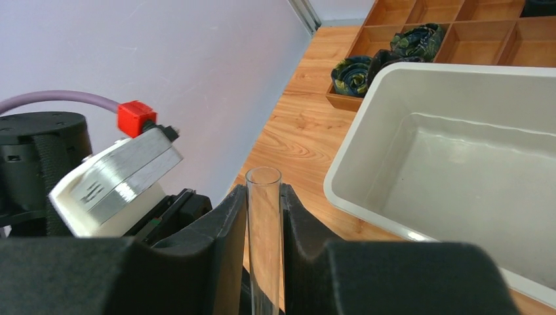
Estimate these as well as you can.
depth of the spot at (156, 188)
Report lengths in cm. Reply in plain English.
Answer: The spot at (156, 188) is at a depth of 18.2 cm.
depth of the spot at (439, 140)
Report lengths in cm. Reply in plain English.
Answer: The spot at (439, 140) is at a depth of 44.6 cm.
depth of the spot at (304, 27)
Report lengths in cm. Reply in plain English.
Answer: The spot at (304, 27) is at a depth of 76.9 cm.
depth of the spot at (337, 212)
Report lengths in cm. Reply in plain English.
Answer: The spot at (337, 212) is at a depth of 49.5 cm.
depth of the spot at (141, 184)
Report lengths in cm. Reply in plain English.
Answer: The spot at (141, 184) is at a depth of 13.9 cm.
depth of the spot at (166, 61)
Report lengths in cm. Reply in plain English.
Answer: The spot at (166, 61) is at a depth of 54.7 cm.
